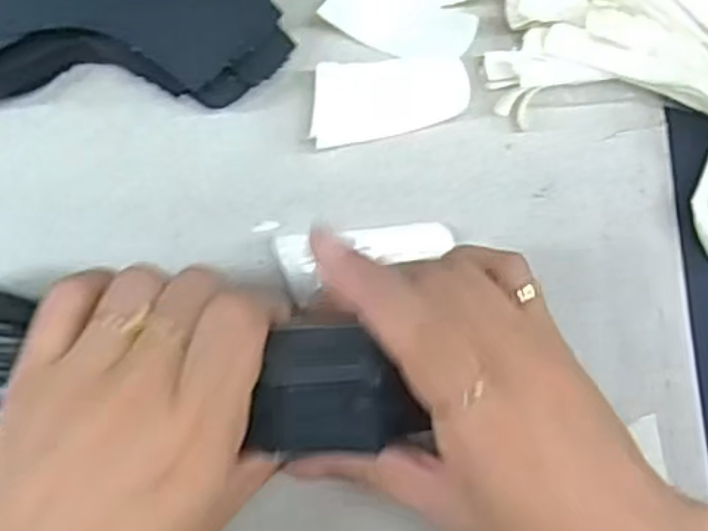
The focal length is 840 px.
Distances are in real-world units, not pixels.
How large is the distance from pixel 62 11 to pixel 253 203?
0.327 ft

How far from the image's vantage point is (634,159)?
34.7cm

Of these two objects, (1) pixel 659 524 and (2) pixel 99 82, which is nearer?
(1) pixel 659 524

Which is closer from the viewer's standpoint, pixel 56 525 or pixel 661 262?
pixel 56 525

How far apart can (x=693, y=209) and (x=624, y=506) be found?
13.2cm

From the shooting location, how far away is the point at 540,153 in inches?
13.61

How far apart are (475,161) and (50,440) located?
0.193m

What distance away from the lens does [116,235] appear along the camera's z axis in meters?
0.331

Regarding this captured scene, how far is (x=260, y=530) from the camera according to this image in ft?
1.061

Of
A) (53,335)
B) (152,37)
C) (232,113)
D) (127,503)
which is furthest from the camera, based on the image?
(232,113)

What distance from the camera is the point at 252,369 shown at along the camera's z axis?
245 millimetres

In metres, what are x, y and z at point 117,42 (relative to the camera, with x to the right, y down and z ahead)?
(-0.086, -0.081, 0.305)

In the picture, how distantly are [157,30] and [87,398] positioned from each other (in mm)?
137

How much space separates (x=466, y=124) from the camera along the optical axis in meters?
0.345

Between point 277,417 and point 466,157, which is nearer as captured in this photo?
point 277,417

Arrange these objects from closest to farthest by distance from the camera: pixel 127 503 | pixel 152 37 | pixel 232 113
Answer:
1. pixel 127 503
2. pixel 152 37
3. pixel 232 113

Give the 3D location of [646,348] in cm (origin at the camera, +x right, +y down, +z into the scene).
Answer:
(11.9, 3.3, 34.2)

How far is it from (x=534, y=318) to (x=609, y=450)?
0.048m

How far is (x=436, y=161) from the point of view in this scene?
0.344 m

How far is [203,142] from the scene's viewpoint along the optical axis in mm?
333

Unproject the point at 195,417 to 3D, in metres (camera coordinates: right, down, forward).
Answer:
(-0.044, 0.042, 0.238)

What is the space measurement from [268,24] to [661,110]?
0.543ft

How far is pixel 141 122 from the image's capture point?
33.1cm
